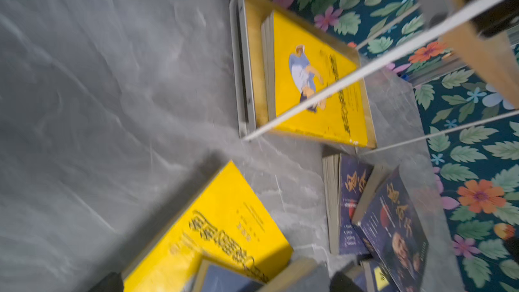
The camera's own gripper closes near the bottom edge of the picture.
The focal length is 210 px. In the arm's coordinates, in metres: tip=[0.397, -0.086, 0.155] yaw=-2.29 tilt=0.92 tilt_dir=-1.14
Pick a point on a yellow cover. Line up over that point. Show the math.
Yellow cover: at (226, 226)
Where the gripper would land: (164, 267)
Offset right in the image ≈ 0.063 m
Offset up in the image ≈ 0.034 m
Image right, in the arm's axes = (cos(yaw), sin(yaw)) = (cos(-2.29), sin(-2.29)) = (-0.659, -0.752)
Image up, in the arm's axes = (-sin(yaw), cos(yaw)) = (0.752, -0.659)
Move = offset right * image right + offset up * image up = 0.063 * (-0.659, -0.752) + 0.034 * (0.752, -0.659) = (-0.016, -0.070) m
Goal = tip + move = (0.397, -0.086) + (-0.016, -0.070) = (0.381, -0.156) m
Distance to move = sqrt((-0.016)^2 + (-0.070)^2) = 0.072 m
Lined up before the move (within 0.02 m)? 0.072 >= 0.02, so no
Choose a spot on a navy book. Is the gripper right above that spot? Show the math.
Navy book: at (389, 227)
Where the gripper would land: (164, 267)
Offset right in the image ≈ 0.391 m
Offset up in the image ≈ 0.042 m
Image right, in the arm's axes = (cos(yaw), sin(yaw)) = (cos(-2.29), sin(-2.29)) = (-0.659, -0.752)
Image up, in the arm's axes = (-sin(yaw), cos(yaw)) = (0.752, -0.659)
Move = offset right * image right + offset up * image up = 0.391 * (-0.659, -0.752) + 0.042 * (0.752, -0.659) = (-0.226, -0.322) m
Goal = tip + move = (0.397, -0.086) + (-0.226, -0.322) = (0.171, -0.408) m
Distance to move = sqrt((-0.226)^2 + (-0.322)^2) = 0.393 m
Lined up (within 0.02 m)? 0.393 >= 0.02, so no
